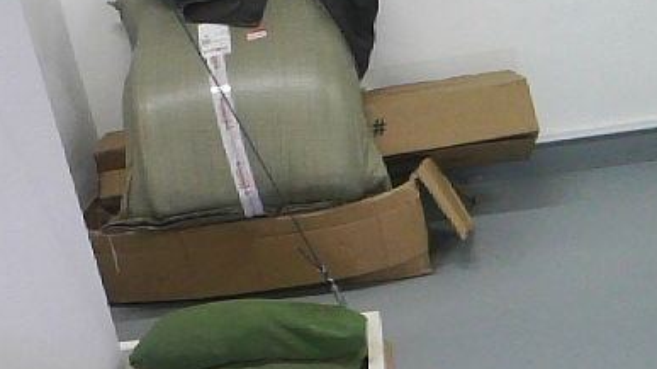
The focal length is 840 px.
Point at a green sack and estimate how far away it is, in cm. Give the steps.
Pixel: (247, 330)
Edge pixels: (138, 344), (366, 321)
Size in the image = sqrt((366 - 138)**2 + (344 - 321)**2) = 229 px
Real size ~ 45.1 cm
Distance = focal length * real size / size in the image = 840 * 45.1 / 229 = 165.4 cm
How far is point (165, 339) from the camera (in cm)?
164.9
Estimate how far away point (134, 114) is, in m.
1.963
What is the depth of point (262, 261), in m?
2.058
